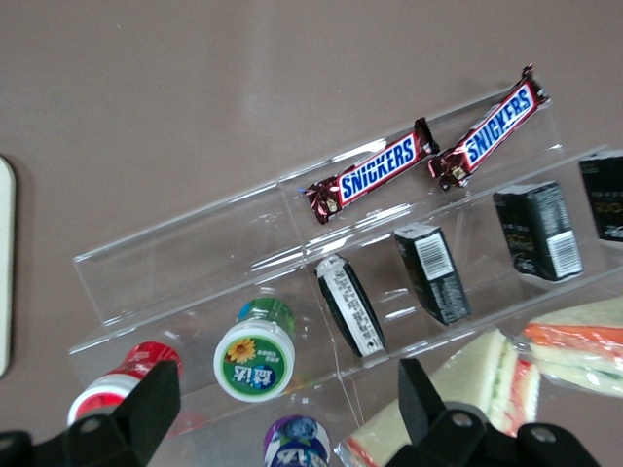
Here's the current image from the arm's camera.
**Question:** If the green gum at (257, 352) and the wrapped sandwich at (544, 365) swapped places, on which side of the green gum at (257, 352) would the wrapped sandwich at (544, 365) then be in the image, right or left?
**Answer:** left

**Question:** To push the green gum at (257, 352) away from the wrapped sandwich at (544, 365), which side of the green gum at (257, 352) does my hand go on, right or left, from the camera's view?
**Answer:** right

